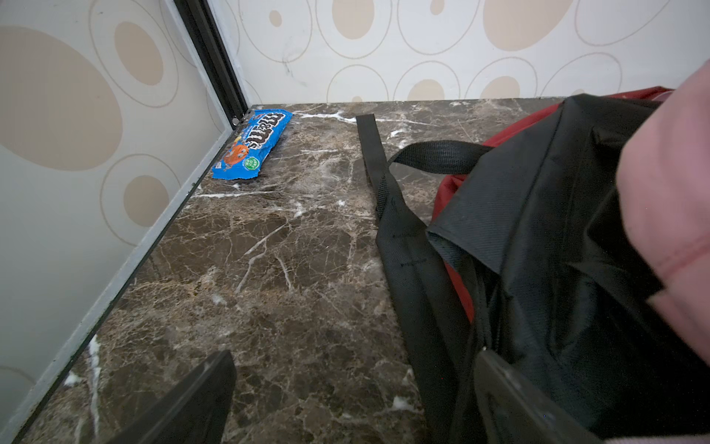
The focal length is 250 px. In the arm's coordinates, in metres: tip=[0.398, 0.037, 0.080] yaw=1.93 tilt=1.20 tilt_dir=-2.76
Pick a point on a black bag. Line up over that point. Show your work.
Black bag: at (560, 282)
Going straight down, the gripper lands at: (362, 397)
Offset right in the picture ≈ 0.105 m
Offset up in the picture ≈ 0.036 m
Picture right, in the arm's axes = (cos(yaw), sin(yaw)) = (cos(1.93), sin(1.93)) = (-0.352, 0.936)
Picture up, in the arm's axes = (-sin(yaw), cos(yaw)) = (-0.936, -0.352)
Move = offset right * picture right + offset up * picture up = 0.105 * (-0.352, 0.936) + 0.036 * (-0.936, -0.352) = (-0.071, 0.086) m
Goal = tip + move = (0.398, 0.037) + (-0.071, 0.086) = (0.327, 0.123) m
Length of the move = sqrt((-0.071)^2 + 0.086^2) = 0.112 m
Lined up before moving (within 0.02 m)? 0.112 >= 0.02, so no
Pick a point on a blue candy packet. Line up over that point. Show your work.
Blue candy packet: at (252, 144)
Going straight down, the gripper lands at: (362, 397)
Offset right in the picture ≈ -0.122 m
Offset up in the picture ≈ 0.237 m
Picture right, in the arm's axes = (cos(yaw), sin(yaw)) = (cos(1.93), sin(1.93)) = (-0.352, 0.936)
Picture up, in the arm's axes = (-sin(yaw), cos(yaw)) = (-0.936, -0.352)
Move = offset right * picture right + offset up * picture up = -0.122 * (-0.352, 0.936) + 0.237 * (-0.936, -0.352) = (-0.179, -0.198) m
Goal = tip + move = (0.398, 0.037) + (-0.179, -0.198) = (0.219, -0.161) m
Length of the move = sqrt((-0.179)^2 + (-0.198)^2) = 0.267 m
Lined up before moving (within 0.02 m)? 0.267 >= 0.02, so no
